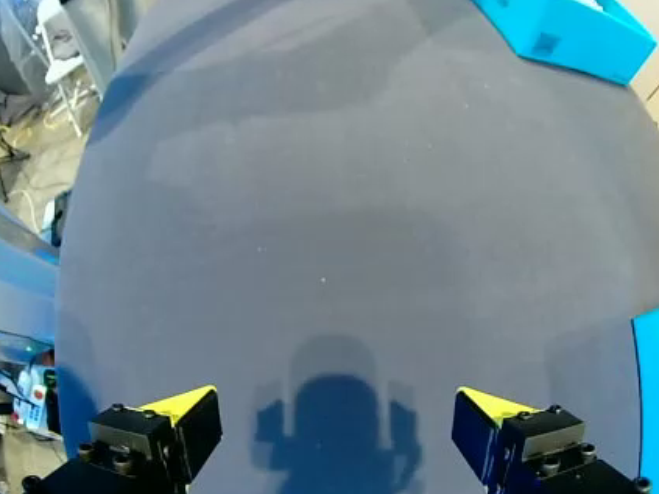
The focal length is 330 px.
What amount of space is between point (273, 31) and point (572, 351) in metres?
0.552

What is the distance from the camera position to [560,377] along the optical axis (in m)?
0.235

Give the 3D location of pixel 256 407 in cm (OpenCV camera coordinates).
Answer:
(-6.0, 12.9, 23.8)

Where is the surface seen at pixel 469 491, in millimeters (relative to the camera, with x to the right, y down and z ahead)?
(121, 208, 204)

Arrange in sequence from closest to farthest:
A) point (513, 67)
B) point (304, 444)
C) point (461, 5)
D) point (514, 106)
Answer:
point (304, 444) → point (514, 106) → point (513, 67) → point (461, 5)

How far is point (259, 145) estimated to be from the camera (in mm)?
327

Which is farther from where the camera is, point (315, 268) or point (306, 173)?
point (306, 173)

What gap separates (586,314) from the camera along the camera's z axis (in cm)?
25.5

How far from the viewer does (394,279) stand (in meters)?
0.273

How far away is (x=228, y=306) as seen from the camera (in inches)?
10.57

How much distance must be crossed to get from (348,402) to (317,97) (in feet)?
1.040

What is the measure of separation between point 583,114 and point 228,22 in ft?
1.868

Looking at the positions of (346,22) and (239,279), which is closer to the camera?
(239,279)

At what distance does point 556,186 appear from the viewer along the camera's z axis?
0.306 m

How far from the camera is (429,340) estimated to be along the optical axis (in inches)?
10.01

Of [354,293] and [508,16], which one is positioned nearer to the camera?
[354,293]

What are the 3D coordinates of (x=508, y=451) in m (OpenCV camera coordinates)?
(0.046, 0.052, 0.063)

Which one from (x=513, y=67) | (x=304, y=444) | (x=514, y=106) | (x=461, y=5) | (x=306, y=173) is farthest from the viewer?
(x=461, y=5)

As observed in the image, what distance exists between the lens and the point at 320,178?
1.016 ft

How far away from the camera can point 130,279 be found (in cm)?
27.9

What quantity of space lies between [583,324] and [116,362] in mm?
463

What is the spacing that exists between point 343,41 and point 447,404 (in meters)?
0.451

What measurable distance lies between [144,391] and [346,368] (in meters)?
0.186
